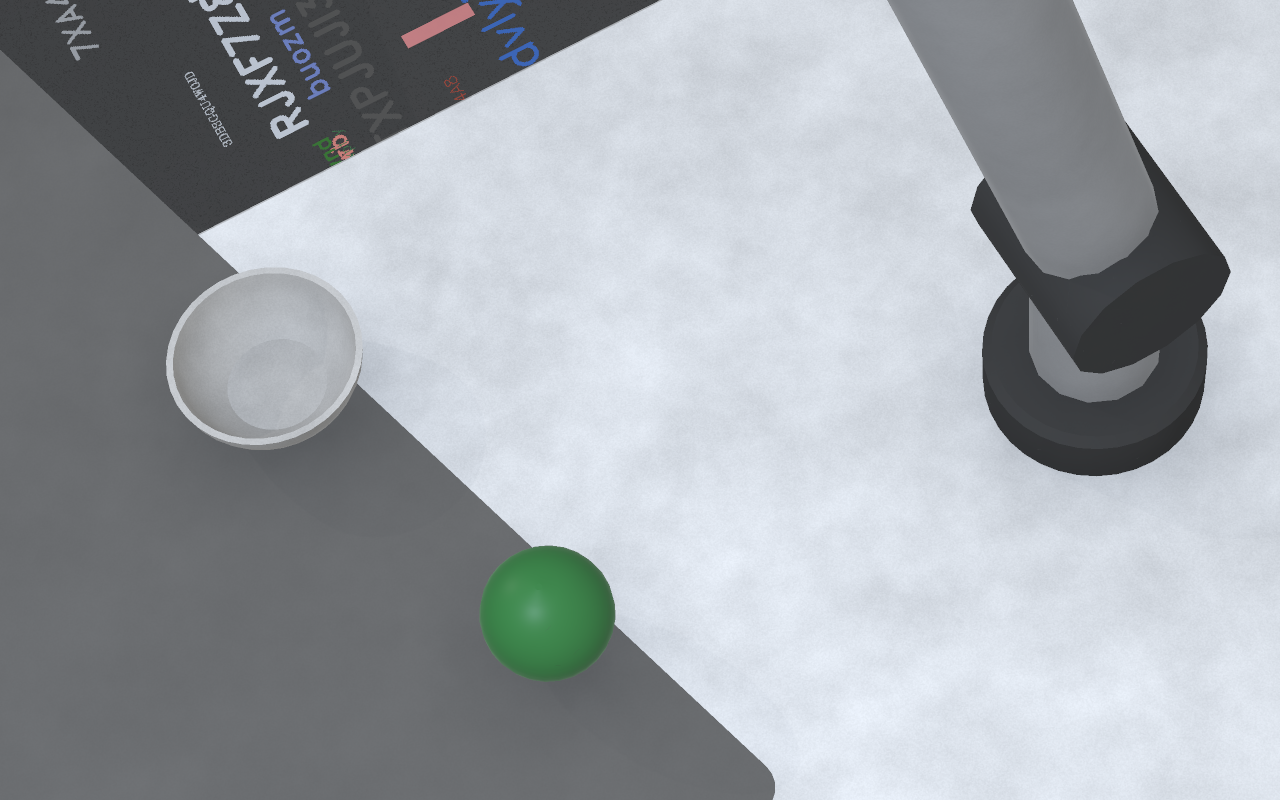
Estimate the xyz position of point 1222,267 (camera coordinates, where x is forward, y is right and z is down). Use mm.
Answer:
(1306, 229, -52)

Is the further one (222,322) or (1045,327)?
(222,322)

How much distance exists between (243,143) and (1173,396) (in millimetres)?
1379

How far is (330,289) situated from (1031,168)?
0.39m

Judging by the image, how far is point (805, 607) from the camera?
1405 millimetres

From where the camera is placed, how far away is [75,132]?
1548 millimetres

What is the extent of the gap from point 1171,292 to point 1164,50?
0.24 meters

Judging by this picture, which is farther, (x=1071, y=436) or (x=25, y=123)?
(x=25, y=123)

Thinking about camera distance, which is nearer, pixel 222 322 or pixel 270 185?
pixel 222 322

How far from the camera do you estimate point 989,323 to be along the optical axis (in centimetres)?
141.9

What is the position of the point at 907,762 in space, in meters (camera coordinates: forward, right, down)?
(1.370, 0.110, 0.150)

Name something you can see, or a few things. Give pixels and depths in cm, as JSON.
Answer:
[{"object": "bowl", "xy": [265, 358], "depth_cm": 147.9}]

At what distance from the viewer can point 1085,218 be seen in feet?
4.06

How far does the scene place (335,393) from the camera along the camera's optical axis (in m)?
1.46

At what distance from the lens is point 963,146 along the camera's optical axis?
4.908 ft

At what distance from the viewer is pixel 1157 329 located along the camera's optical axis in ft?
4.34

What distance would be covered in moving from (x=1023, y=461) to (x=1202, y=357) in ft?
0.29

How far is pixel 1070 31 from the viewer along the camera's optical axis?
1.13 meters
